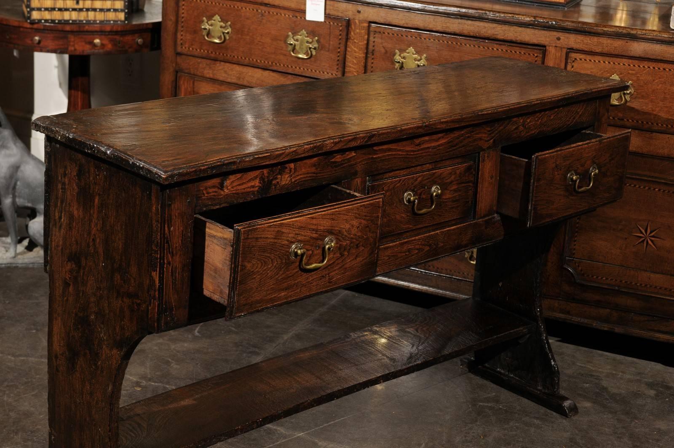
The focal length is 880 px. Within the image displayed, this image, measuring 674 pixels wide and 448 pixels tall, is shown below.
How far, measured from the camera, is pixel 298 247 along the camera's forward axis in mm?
1731

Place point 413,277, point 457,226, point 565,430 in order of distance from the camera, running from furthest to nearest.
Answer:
point 413,277 > point 565,430 > point 457,226

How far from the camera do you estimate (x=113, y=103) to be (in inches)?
181

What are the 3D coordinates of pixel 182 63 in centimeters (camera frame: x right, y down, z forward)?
(-64, -66, 364)

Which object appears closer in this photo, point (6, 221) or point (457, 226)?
point (457, 226)

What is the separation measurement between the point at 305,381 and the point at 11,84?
10.6 ft

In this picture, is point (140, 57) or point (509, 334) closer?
point (509, 334)

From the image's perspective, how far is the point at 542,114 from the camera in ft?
7.87

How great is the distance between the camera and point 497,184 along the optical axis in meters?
2.34

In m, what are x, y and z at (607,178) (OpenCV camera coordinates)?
(0.76, -0.13, 2.47)

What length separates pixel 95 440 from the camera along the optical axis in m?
1.89

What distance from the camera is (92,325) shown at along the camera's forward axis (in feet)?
5.99

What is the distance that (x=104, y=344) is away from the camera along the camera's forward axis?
5.96ft

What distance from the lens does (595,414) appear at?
2.87 metres

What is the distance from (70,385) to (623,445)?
1688 mm

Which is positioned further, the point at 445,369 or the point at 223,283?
the point at 445,369

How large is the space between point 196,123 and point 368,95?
54 centimetres

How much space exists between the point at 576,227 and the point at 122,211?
1.96 meters

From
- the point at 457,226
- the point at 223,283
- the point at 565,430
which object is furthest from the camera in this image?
the point at 565,430

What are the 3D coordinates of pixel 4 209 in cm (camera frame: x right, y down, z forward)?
(-140, -6, 369)

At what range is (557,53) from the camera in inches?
118

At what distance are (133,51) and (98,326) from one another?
84.7 inches

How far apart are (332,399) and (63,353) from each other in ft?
2.29
